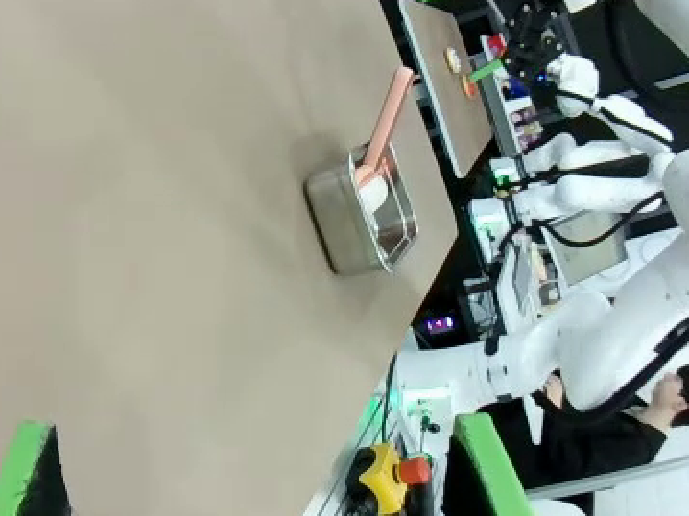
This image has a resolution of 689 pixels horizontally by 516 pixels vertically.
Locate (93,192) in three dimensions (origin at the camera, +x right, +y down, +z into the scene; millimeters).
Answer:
(-149, -39, 394)

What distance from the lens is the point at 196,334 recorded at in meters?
0.458

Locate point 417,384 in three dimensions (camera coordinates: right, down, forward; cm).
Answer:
(13.0, 21.9, 119.9)

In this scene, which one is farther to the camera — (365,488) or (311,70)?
(365,488)

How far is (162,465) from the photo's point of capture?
1.281 feet

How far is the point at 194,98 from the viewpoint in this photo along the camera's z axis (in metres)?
0.533

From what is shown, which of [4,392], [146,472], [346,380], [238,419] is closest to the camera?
[4,392]

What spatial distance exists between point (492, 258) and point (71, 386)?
6.890 feet

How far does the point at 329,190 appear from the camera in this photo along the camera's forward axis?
2.196 ft

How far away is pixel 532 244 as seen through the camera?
277.2 centimetres

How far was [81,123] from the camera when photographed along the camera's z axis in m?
0.396

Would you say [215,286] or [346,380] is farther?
[346,380]

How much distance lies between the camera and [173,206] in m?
0.470

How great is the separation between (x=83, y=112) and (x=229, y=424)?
0.231 meters

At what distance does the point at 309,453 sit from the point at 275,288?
0.141 metres

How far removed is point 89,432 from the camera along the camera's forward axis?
1.125 feet

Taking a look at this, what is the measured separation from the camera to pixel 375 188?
2.484 ft

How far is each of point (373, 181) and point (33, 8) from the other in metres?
0.439

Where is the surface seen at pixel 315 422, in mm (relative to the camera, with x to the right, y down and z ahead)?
(-22, 140, 582)

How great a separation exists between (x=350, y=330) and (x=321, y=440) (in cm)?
14.4

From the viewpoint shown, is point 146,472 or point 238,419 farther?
point 238,419

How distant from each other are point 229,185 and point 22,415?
28.8 cm

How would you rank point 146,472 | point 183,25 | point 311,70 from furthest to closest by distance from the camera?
1. point 311,70
2. point 183,25
3. point 146,472
